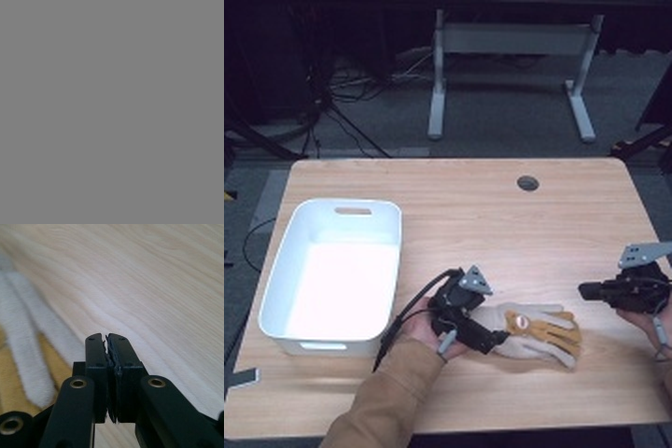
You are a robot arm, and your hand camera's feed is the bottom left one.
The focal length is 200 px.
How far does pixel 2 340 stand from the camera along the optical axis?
0.460ft

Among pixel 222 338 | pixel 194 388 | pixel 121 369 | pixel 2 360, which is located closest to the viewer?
pixel 121 369

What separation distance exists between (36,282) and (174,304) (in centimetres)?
14.6

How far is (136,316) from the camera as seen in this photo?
7.53 inches

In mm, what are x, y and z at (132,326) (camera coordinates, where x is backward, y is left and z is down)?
(-186, -18, -9)

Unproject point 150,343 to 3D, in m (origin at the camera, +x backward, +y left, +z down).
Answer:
(-0.177, -0.032, 0.007)

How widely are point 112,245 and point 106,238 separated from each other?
1.5cm

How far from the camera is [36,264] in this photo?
0.23m

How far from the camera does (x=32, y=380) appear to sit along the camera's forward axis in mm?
137

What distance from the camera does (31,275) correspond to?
8.74 inches

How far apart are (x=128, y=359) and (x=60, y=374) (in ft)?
0.28

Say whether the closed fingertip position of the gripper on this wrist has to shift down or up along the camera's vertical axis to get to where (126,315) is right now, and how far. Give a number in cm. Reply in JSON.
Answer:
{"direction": "up", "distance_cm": 2.6}

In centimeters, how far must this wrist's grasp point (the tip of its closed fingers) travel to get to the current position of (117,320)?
8.1

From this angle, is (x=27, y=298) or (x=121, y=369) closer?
(x=121, y=369)

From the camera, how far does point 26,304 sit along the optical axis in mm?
169

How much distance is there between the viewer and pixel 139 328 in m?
0.18

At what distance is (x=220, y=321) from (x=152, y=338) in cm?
6.1

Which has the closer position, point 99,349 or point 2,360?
point 99,349

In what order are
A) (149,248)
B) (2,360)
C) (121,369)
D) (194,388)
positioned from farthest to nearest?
(149,248), (194,388), (2,360), (121,369)

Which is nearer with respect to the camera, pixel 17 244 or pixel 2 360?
pixel 2 360

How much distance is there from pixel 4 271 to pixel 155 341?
0.504ft

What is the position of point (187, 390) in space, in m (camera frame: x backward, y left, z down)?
(-0.158, -0.055, 0.041)

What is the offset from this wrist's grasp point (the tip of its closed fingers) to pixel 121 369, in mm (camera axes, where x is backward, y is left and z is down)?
(38, -8, 6)

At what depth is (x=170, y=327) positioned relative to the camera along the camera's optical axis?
0.609ft

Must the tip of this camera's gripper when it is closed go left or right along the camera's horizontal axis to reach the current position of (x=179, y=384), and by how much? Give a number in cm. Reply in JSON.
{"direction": "right", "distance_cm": 5.6}

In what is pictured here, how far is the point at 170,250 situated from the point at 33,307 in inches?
6.44

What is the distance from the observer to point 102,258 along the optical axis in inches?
9.12
